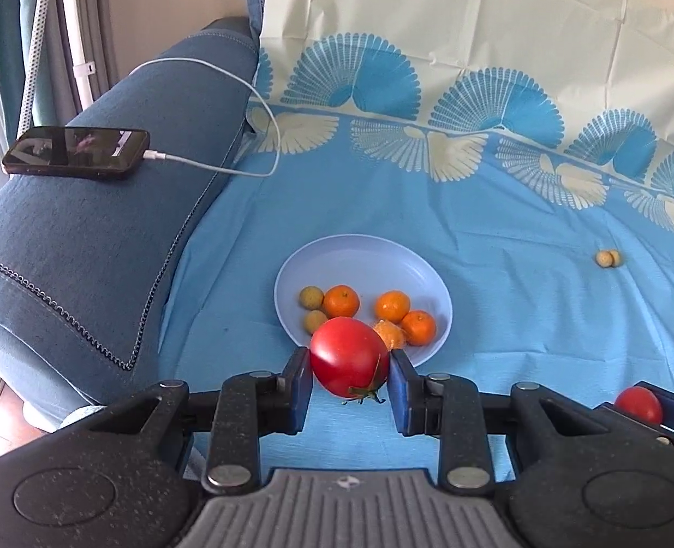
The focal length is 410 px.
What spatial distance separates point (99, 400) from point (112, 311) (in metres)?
0.080

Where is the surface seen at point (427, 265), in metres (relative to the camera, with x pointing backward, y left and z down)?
(-0.489, -0.110, -0.010)

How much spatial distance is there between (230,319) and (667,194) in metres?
1.001

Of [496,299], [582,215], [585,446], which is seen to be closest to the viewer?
[585,446]

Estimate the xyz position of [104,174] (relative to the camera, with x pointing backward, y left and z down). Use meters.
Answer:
(-0.331, 0.220, -0.092)

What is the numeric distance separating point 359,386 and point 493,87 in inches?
29.40

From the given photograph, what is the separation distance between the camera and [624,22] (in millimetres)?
563

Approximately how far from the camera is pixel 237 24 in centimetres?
73.9

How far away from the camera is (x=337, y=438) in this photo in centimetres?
35.3

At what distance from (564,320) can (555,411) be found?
0.466m

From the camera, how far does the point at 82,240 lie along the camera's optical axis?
300 mm

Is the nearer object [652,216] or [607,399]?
[607,399]

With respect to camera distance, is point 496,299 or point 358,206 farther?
point 358,206

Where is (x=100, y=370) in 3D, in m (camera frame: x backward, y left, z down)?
(-0.290, 0.196, 0.081)

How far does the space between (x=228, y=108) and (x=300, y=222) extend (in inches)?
8.75

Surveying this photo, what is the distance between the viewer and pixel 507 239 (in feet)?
1.887

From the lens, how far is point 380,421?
0.367 metres

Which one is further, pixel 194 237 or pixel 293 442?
pixel 194 237

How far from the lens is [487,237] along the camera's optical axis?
0.574 metres

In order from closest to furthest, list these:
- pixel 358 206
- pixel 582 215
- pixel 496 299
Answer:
pixel 496 299 → pixel 358 206 → pixel 582 215

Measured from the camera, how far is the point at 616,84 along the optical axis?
2.098 feet

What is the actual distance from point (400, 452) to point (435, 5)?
28.31 inches

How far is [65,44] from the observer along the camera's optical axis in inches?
24.90
